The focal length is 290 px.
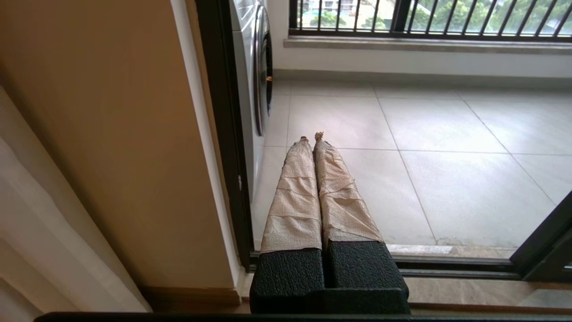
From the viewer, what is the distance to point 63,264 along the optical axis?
0.55 metres

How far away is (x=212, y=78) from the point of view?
54.1cm

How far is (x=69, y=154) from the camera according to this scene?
0.56m

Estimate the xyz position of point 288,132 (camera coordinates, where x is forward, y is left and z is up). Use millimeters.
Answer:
(1674, -5, 182)

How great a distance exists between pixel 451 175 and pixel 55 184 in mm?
1518

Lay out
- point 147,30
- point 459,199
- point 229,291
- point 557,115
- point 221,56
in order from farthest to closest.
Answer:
point 557,115, point 459,199, point 229,291, point 221,56, point 147,30

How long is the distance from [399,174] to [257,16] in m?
0.96

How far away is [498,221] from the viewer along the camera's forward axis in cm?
120.7

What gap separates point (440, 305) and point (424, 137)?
991 millimetres

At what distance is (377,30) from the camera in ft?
6.62

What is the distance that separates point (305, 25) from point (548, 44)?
5.343 feet

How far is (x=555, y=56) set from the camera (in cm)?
191.7

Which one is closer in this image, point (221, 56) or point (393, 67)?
point (221, 56)

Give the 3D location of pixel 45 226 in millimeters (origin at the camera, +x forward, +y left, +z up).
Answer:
(514, 436, -113)

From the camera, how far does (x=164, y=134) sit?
1.704 ft

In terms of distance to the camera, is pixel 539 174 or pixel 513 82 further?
pixel 513 82

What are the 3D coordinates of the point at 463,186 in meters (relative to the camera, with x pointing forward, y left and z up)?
(1.355, -0.830, -0.106)

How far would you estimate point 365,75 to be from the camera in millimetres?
2103

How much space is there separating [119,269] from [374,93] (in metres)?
1.78

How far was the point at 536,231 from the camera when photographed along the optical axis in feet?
2.99

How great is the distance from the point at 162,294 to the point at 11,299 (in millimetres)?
429

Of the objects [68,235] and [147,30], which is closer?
[147,30]

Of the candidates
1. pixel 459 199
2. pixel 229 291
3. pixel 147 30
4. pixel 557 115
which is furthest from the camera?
pixel 557 115
